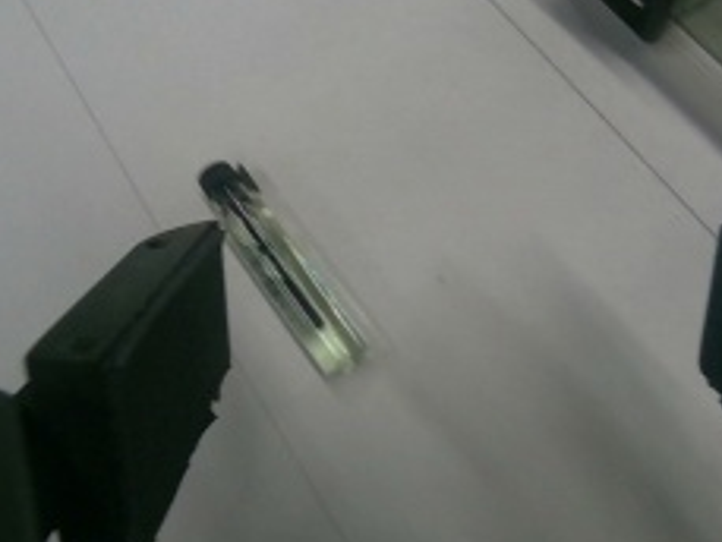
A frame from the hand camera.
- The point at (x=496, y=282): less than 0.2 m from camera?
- yes
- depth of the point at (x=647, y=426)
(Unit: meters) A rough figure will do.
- 0.12 m
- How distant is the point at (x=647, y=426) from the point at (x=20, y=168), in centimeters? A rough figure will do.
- 15 cm
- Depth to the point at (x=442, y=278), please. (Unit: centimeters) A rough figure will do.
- 14 cm
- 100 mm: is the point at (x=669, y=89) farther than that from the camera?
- yes
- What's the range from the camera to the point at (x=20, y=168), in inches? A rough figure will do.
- 6 in
